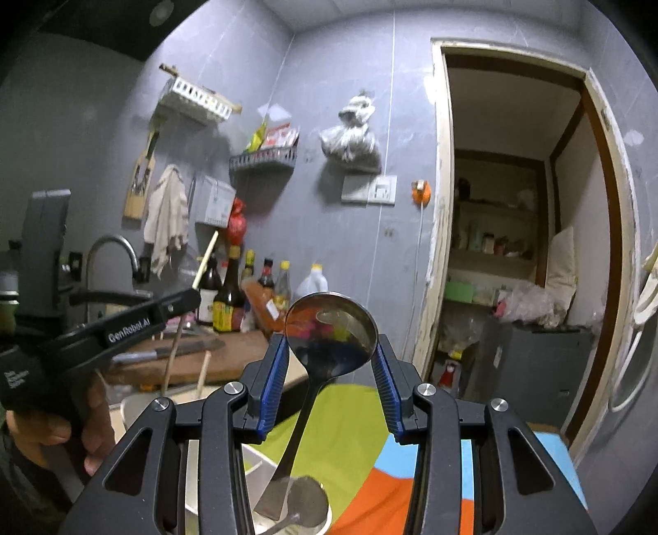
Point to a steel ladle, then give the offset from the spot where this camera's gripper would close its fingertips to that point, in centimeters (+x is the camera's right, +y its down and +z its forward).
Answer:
(331, 333), offset (0.1, -1.0, -1.8)

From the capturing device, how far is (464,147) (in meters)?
1.623

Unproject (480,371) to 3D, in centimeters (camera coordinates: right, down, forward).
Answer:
(83.7, 52.5, 112.0)

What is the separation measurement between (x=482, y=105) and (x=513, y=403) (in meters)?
1.864

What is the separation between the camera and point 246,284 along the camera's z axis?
0.681 m

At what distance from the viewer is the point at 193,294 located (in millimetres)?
195

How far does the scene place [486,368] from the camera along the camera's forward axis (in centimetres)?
101.6

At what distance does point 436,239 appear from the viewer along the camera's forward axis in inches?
25.93

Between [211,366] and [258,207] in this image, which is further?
[258,207]

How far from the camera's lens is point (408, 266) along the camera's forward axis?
26.91 inches

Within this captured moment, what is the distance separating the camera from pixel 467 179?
1.717 m

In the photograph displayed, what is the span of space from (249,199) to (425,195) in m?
0.675

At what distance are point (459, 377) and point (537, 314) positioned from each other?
78.4cm

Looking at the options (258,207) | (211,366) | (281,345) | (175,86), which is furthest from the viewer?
(258,207)

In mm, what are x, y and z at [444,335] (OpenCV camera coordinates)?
(900, 458, 1738)

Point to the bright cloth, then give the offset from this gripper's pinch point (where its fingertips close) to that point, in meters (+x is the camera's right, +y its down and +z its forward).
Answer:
[349, 415], offset (0.038, 0.202, 0.250)

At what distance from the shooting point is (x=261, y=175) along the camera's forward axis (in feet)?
3.099

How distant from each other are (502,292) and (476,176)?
0.946 meters

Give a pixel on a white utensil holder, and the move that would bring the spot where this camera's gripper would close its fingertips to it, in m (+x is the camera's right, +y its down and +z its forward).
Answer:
(263, 465), offset (-0.047, 0.101, 0.012)

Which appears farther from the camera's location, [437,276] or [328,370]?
[437,276]
